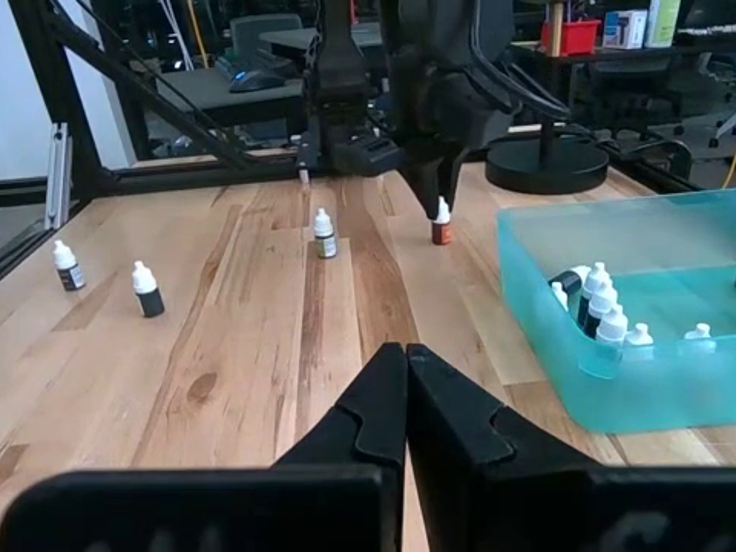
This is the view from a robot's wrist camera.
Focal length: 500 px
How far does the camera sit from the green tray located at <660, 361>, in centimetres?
25.3 centimeters
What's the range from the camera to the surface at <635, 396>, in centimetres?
26.2 centimeters
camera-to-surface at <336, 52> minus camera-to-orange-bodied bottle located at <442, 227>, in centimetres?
10.7 centimeters
